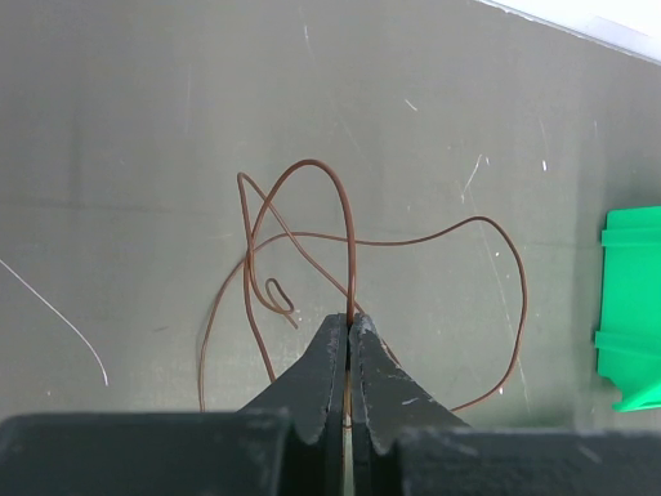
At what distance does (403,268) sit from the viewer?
0.351m

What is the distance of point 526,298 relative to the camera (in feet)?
1.315

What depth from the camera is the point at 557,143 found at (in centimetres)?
41.9

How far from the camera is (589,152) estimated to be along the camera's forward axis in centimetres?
43.7

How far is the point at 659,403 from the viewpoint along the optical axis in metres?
0.414

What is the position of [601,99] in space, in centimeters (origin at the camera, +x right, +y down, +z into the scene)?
(24.3, -13.3, 44.4)

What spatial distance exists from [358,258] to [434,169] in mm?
90

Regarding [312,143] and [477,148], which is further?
[477,148]

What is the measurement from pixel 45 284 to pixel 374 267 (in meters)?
0.193

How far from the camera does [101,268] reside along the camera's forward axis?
270 millimetres

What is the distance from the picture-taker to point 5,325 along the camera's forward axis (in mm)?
251

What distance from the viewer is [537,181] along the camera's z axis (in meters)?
0.408

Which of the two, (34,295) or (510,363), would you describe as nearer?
(34,295)

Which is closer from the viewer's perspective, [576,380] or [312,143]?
[312,143]

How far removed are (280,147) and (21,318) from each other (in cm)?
16.9

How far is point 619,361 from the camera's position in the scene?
41.7cm

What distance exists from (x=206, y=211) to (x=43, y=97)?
9.9cm

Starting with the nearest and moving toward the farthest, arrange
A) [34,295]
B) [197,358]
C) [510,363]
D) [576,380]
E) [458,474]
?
1. [458,474]
2. [34,295]
3. [197,358]
4. [510,363]
5. [576,380]

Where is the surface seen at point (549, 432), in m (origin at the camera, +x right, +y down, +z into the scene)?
(0.015, 0.012, 0.032)

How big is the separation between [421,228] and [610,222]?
204 mm

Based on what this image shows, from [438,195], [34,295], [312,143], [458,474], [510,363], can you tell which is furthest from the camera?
[510,363]

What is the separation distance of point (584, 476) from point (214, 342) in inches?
11.01

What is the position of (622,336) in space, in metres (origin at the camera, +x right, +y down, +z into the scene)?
(0.248, 0.075, 0.413)
